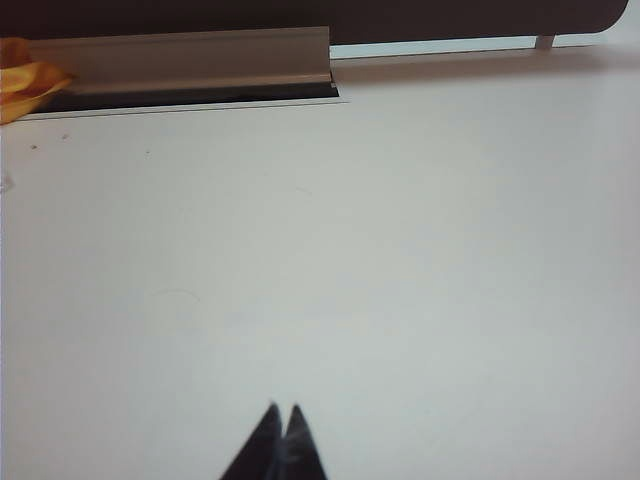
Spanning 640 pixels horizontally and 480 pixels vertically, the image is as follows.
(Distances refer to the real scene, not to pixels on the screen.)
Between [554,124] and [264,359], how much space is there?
392mm

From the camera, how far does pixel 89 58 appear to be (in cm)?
56.8

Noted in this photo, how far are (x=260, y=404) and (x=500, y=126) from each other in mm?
376

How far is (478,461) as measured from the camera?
20.1 cm

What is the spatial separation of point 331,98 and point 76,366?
40.1cm

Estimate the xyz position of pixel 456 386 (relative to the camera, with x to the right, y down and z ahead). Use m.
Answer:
(0.065, 0.073, 0.230)

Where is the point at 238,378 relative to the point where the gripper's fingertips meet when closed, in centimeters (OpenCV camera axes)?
(-3.8, 3.3, 14.2)

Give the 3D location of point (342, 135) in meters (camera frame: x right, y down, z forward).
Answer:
(0.014, -0.107, 0.459)

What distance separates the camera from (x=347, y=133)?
46.3 centimetres

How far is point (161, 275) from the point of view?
0.985ft

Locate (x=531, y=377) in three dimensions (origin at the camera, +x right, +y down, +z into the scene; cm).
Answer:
(10.4, 7.0, 23.4)

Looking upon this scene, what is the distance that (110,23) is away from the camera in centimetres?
57.0

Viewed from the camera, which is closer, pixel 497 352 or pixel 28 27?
pixel 497 352

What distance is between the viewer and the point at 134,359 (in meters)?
0.248

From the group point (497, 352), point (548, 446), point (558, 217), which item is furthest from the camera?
point (558, 217)

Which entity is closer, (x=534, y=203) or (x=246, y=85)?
(x=534, y=203)

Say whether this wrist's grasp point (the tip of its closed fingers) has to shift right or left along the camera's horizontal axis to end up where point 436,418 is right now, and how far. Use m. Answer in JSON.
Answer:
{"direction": "right", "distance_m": 0.061}

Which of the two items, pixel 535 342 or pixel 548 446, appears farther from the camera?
pixel 535 342

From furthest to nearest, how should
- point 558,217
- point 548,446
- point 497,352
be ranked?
point 558,217
point 497,352
point 548,446

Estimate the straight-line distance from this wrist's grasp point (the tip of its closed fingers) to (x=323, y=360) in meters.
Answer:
0.152

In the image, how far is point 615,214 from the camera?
34.3cm

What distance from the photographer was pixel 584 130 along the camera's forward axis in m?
0.456

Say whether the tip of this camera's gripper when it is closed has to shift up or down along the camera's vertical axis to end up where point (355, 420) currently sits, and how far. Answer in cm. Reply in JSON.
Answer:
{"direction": "down", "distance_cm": 4.8}

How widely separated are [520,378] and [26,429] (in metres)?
0.244

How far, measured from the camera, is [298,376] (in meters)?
0.237

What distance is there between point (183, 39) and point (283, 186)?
0.307 meters

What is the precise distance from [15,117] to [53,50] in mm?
107
